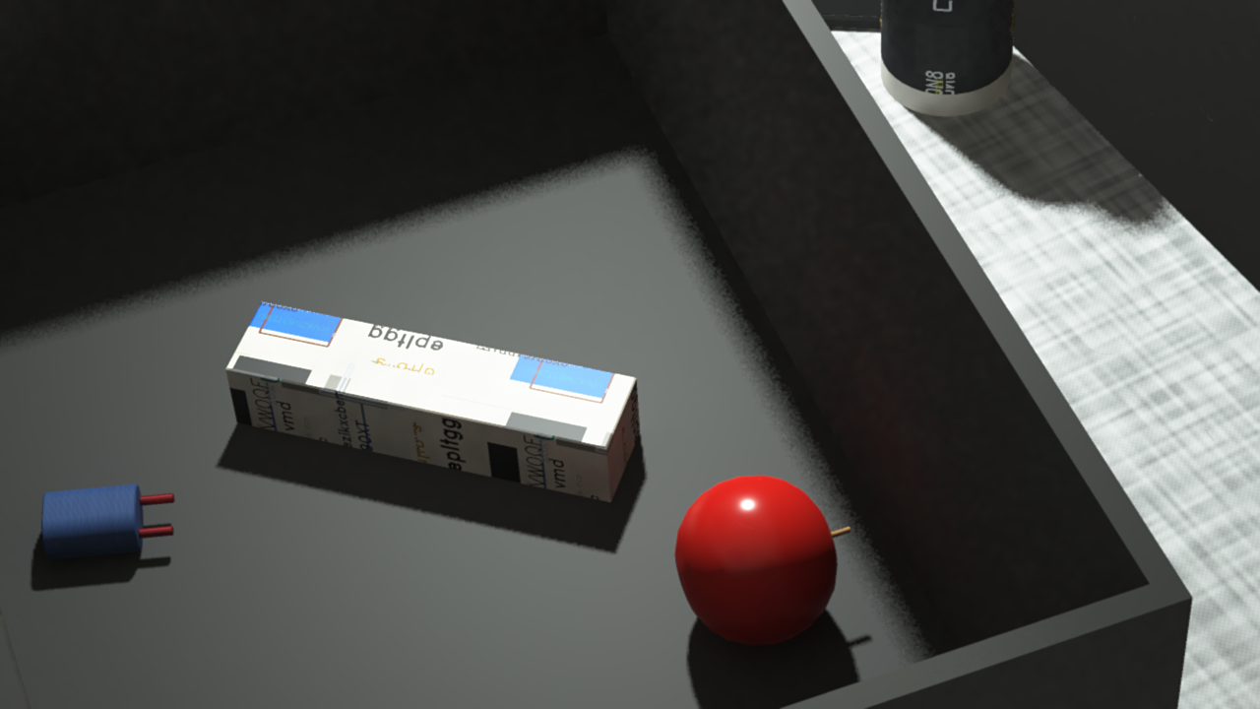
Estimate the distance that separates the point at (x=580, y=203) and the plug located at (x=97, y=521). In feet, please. Looks like 1.0 feet.
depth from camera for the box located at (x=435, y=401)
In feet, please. That's 4.6 feet.
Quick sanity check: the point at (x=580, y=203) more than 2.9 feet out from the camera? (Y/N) Y
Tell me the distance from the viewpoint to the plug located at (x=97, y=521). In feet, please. Its depth is about 4.6 feet.
